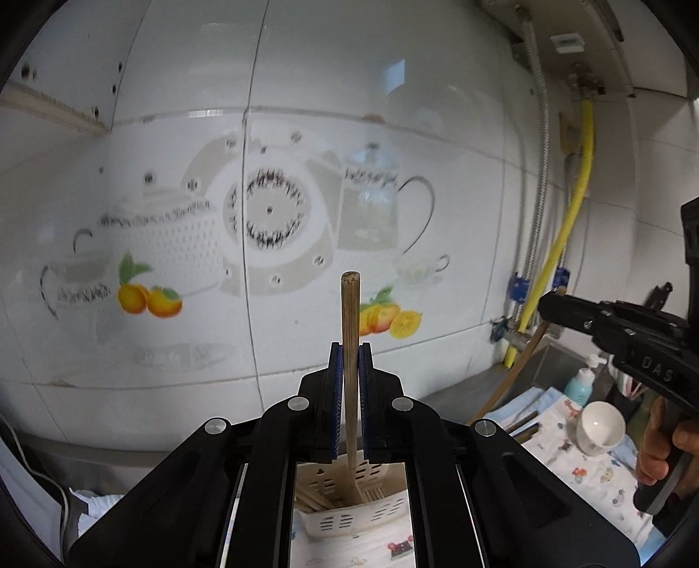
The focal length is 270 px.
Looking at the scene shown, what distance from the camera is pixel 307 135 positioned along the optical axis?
0.668 ft

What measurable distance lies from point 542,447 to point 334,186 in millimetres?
571

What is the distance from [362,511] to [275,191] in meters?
0.322

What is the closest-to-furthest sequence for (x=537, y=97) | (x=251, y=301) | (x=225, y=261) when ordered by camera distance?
1. (x=225, y=261)
2. (x=251, y=301)
3. (x=537, y=97)

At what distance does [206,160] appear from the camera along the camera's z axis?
17.6 cm

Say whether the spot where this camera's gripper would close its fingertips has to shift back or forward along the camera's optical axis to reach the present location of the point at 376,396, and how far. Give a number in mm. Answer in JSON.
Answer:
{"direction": "back", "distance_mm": 46}

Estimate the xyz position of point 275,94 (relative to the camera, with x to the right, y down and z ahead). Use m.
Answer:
(-0.063, -0.158, 0.179)

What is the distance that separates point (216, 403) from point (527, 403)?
0.583m

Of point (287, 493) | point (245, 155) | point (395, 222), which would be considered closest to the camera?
point (287, 493)

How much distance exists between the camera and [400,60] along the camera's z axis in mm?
208

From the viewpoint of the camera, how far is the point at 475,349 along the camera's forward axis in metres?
0.406

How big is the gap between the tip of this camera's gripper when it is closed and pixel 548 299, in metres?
0.128

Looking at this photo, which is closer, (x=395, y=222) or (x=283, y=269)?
(x=283, y=269)

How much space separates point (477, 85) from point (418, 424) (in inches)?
14.96

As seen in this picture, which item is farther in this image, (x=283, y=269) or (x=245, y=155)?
(x=283, y=269)

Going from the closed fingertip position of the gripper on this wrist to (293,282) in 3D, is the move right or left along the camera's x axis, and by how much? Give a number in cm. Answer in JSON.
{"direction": "left", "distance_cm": 5.2}

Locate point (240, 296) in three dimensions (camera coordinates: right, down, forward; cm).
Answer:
(-9.8, 1.2, 22.3)

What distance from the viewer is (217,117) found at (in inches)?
6.57

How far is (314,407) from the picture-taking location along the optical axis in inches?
3.19

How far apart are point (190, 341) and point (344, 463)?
0.684 feet

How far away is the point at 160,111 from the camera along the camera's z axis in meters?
0.142

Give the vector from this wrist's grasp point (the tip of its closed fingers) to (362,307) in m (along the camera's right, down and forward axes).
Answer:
(0.012, -0.009, 0.151)

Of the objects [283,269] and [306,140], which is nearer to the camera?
[306,140]

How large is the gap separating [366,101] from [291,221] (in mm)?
135

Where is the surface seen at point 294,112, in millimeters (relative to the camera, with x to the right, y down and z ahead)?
(-48, -143, 191)

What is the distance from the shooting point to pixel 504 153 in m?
0.305

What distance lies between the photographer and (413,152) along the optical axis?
249mm
